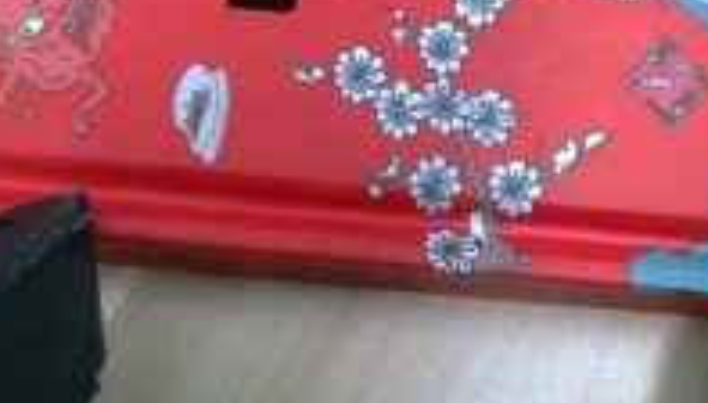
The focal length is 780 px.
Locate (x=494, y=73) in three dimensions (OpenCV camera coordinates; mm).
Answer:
(17, -15, 91)

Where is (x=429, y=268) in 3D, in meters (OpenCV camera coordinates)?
(0.009, 0.008, 0.090)

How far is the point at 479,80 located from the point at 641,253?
0.089 ft

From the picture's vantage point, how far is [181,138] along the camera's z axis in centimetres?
8.9

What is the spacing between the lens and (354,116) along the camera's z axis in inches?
3.55

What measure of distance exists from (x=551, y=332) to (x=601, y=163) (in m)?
0.026

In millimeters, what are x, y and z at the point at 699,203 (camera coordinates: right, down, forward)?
(40, 0, 89)

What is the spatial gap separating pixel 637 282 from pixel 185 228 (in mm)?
51

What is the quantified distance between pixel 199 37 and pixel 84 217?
2.5cm

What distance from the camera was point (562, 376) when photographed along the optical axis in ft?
0.333

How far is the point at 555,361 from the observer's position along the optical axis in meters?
0.102

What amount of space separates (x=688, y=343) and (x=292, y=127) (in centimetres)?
6.0

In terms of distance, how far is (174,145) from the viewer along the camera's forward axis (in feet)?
0.292

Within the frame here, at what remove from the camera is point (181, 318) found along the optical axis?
4.06 inches

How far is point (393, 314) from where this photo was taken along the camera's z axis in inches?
4.10

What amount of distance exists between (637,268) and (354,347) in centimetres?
3.7

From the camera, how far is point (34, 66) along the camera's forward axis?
91mm

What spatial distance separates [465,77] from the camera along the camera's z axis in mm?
91
